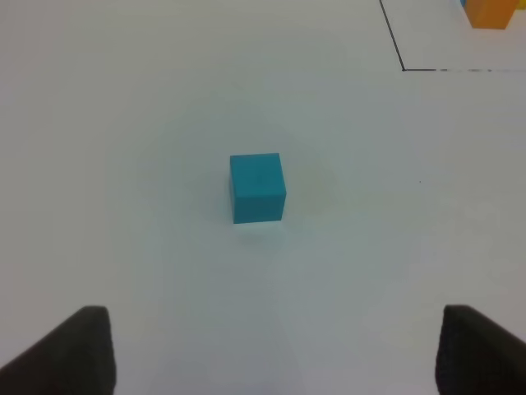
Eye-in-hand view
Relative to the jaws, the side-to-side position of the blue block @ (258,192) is 0.9cm to the left.
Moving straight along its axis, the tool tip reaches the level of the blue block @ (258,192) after 24.1cm.
